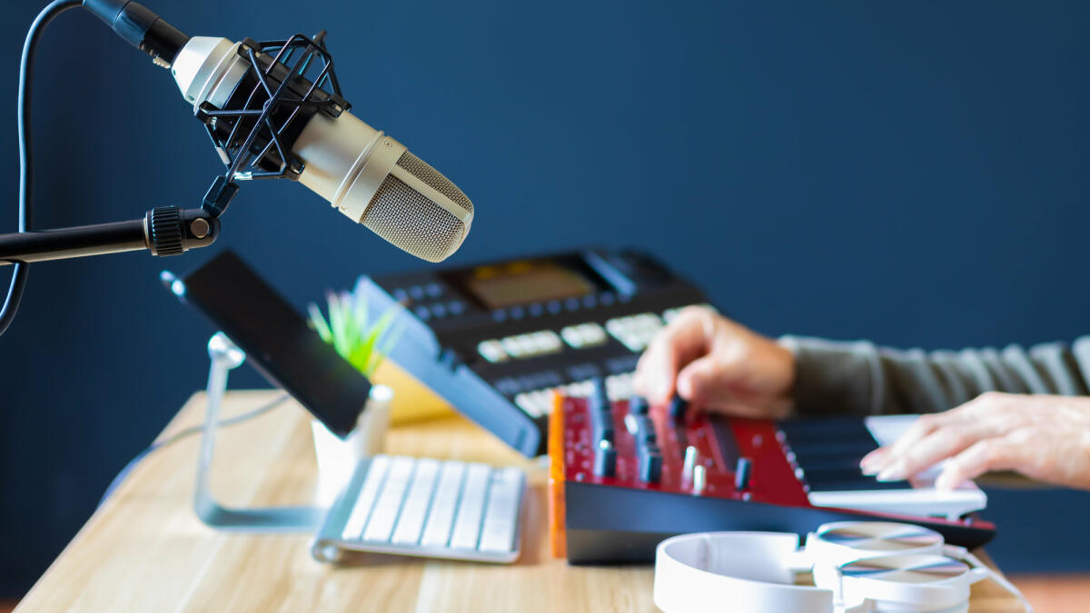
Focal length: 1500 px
Query: Say the depth of the black piano key near (830, 453). Tell me briefly.
Result: Looks like 99.1 cm.
Query: Say the depth of the tablet. Tell me briefly.
Result: Looks like 99.6 cm.
Query: Say the depth of the white plant pot. Tell me briefly.
Result: Looks like 105.4 cm.
Query: Say the depth of the tablet stand. Tell me briefly.
Result: Looks like 98.6 cm.
